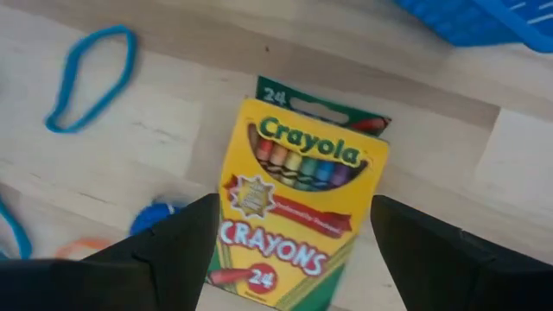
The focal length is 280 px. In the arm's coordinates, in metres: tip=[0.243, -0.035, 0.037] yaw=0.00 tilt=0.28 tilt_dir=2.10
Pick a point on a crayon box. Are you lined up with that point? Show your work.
Crayon box: pixel (304, 164)
Where the gripper would land: (305, 189)
Error right in the picture: about -0.001 m
Error up in the picture: about 0.012 m
Picture right, in the arm's axes = (cos(yaw), sin(yaw)) = (cos(0.00), sin(0.00)) = (1.000, 0.000)
Picture up, in the arm's axes = (-sin(yaw), cos(yaw)) = (0.000, 1.000)
Move = error right * picture right + error up * picture up = -0.001 * (1.000, 0.000) + 0.012 * (0.000, 1.000) = (-0.001, 0.012) m
Goal = tip + move = (0.243, -0.035) + (-0.001, 0.012) = (0.242, -0.023) m
Length of the move = sqrt((-0.001)^2 + 0.012^2) = 0.012 m
Lined up (within 0.02 m)? 0.012 < 0.02, so yes
